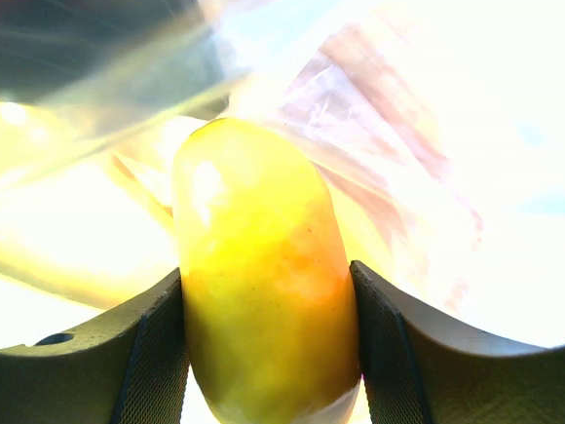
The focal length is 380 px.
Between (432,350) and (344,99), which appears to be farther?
(344,99)

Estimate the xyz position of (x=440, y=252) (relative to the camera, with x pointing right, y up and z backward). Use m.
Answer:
(0.098, -0.025, -0.234)

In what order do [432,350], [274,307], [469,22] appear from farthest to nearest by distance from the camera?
[469,22], [274,307], [432,350]

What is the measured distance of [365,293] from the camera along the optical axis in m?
0.12

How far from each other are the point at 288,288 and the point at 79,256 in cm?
18.4

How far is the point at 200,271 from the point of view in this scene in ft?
0.35

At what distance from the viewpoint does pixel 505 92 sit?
22.3cm

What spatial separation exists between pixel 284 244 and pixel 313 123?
137 millimetres

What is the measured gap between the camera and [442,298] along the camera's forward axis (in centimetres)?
23.8

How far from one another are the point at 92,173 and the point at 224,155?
155 mm

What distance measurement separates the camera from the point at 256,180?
10.6cm

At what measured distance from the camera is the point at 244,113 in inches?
8.88

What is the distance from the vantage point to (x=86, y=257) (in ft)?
0.77

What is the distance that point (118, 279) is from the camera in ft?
0.77

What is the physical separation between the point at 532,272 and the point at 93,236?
0.906 ft

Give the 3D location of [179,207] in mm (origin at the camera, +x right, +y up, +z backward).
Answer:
(-31, 1, -115)

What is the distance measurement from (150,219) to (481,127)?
0.21 metres

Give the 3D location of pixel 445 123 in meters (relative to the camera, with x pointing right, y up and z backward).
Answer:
(0.097, 0.053, -0.225)

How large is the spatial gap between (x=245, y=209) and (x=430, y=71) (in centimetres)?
17.2

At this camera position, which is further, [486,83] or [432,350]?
[486,83]

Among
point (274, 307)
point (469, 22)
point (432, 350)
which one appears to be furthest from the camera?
point (469, 22)

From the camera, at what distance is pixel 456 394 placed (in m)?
0.06

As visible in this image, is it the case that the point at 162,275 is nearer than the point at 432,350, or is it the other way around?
the point at 432,350
